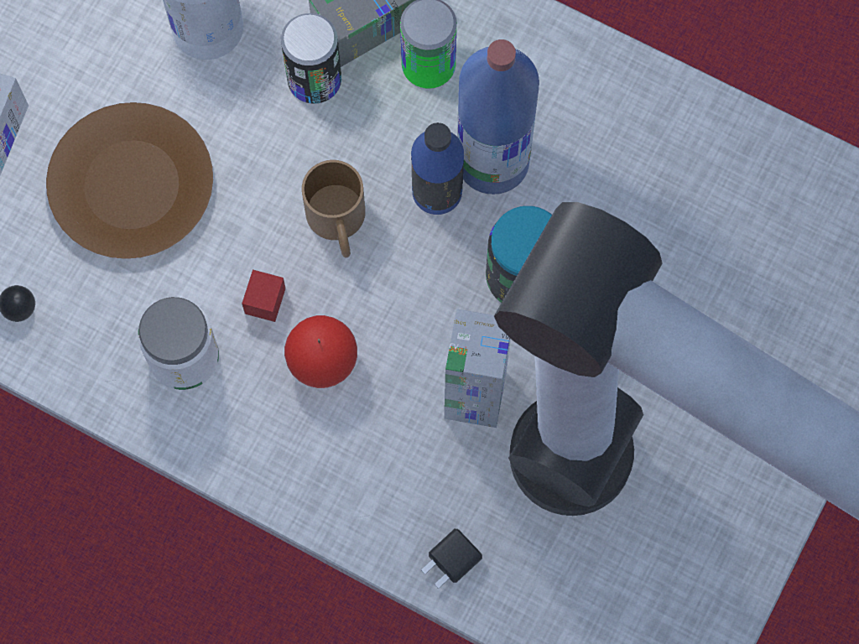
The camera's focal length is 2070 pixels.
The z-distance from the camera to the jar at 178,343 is 230 cm.
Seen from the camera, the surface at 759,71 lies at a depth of 344 cm.
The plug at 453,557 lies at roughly 233 cm from the camera.
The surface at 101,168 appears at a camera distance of 248 cm.
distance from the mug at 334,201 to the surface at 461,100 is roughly 27 cm
